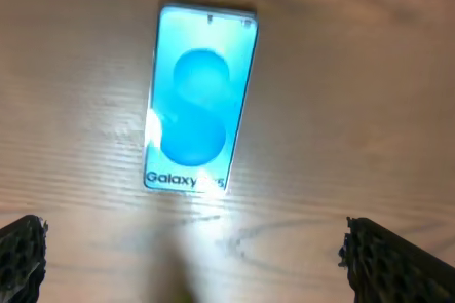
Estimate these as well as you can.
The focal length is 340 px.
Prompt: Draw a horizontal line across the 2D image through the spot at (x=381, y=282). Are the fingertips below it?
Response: No.

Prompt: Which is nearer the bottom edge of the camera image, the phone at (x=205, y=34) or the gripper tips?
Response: The gripper tips.

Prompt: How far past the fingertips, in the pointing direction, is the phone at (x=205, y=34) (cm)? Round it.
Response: 16 centimetres.

